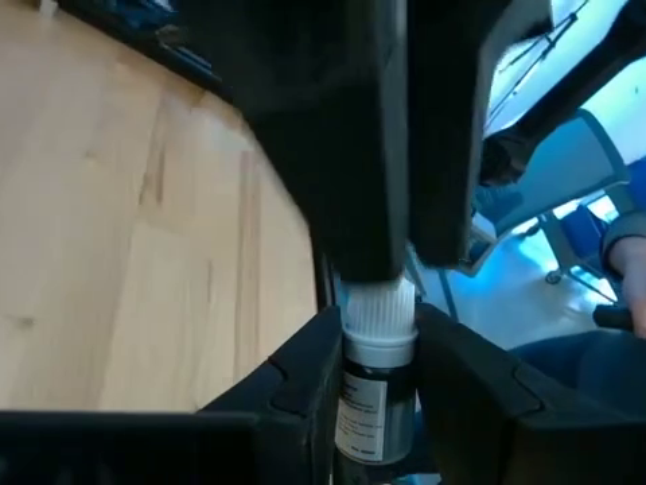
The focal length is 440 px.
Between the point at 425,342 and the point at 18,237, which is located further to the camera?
the point at 18,237

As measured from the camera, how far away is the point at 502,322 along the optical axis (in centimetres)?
270.1

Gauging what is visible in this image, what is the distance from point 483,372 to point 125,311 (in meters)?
0.291

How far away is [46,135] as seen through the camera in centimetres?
33.4

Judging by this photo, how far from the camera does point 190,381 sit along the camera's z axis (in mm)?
312

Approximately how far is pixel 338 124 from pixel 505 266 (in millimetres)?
3389

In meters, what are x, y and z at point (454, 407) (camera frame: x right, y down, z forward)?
(0.023, 0.028, 0.074)

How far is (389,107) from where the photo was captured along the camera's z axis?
69 millimetres

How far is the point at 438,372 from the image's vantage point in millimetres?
82

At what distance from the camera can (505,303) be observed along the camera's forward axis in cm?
285.8

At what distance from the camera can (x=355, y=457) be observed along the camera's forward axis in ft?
0.319

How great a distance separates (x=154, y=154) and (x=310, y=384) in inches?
14.92

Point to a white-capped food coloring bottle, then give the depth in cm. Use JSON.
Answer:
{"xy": [376, 371], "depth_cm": 9.3}

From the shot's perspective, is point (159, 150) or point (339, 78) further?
point (159, 150)

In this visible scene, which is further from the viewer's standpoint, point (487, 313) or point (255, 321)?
point (487, 313)

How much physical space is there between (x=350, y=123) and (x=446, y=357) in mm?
44

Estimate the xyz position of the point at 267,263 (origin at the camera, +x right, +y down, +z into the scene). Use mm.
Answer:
(-54, 20, 425)

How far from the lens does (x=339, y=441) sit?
0.099 m
